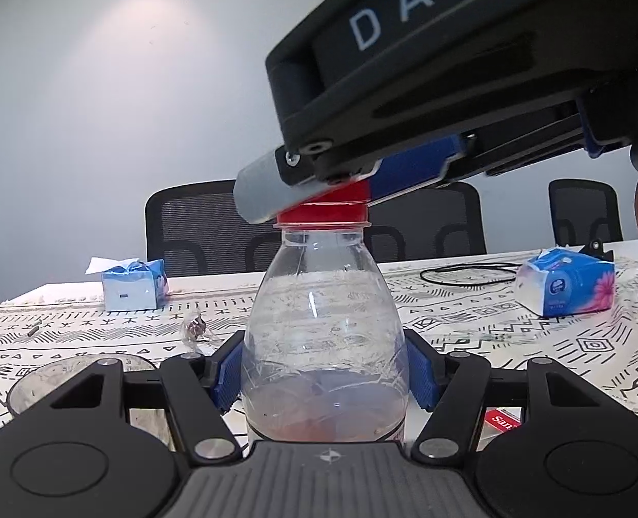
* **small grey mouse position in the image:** small grey mouse not visible
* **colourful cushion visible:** 0
* **pixel of the blue tissue box:** column 134, row 285
